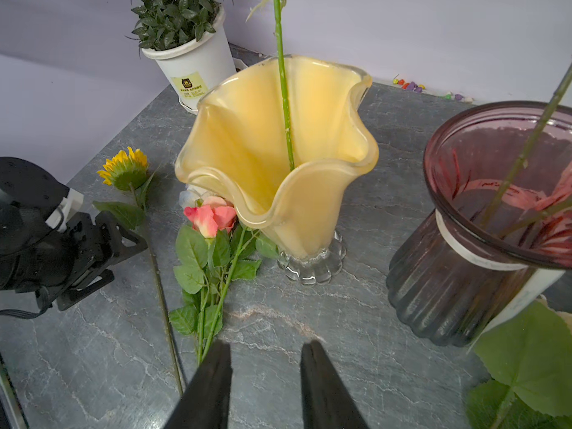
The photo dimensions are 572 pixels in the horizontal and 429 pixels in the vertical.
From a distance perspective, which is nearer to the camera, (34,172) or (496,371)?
(34,172)

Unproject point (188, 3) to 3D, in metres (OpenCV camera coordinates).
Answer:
(-0.156, -0.315, 0.420)

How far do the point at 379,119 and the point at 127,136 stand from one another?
0.529 metres

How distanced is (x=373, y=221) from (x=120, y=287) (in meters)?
0.385

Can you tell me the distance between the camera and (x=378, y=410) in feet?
0.971

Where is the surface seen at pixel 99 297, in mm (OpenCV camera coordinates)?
(-288, 119, 412)

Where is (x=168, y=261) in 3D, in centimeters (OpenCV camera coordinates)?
(-18.2, 6.7, 42.1)

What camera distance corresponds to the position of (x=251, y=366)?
1.093 ft

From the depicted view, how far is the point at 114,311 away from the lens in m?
0.397

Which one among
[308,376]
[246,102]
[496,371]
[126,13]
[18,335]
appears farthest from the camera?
[126,13]

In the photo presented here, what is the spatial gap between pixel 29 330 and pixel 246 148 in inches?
17.97

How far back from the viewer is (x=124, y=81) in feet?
2.032

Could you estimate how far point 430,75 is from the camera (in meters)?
0.471

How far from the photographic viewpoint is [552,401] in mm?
250

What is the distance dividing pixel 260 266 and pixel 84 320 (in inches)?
10.92

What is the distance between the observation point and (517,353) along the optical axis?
26.7 centimetres

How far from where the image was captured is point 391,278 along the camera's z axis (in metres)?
0.309

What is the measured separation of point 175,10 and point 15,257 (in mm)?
397

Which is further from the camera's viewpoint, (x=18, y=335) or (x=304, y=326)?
(x=18, y=335)

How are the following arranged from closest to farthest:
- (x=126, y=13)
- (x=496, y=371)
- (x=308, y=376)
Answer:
(x=308, y=376) → (x=496, y=371) → (x=126, y=13)

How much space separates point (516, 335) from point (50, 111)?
2.598 feet

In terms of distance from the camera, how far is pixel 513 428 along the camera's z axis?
0.269m

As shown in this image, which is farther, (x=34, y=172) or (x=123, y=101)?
(x=123, y=101)
